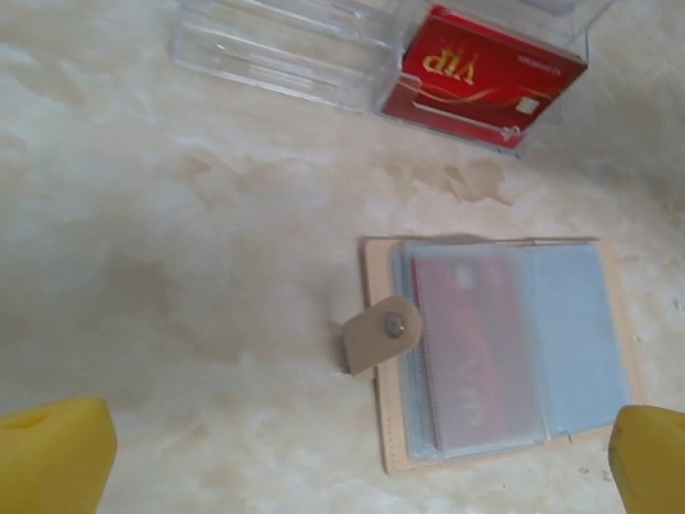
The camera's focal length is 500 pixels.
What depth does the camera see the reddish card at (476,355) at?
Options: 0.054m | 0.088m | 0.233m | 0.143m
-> 0.233m
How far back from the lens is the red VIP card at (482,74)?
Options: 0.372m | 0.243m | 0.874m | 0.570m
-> 0.243m
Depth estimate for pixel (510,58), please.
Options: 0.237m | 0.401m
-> 0.237m
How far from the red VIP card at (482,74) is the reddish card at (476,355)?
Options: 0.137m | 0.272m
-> 0.137m
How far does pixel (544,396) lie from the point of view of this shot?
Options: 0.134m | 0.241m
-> 0.241m
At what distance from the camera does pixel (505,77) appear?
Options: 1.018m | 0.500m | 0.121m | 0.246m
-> 0.246m
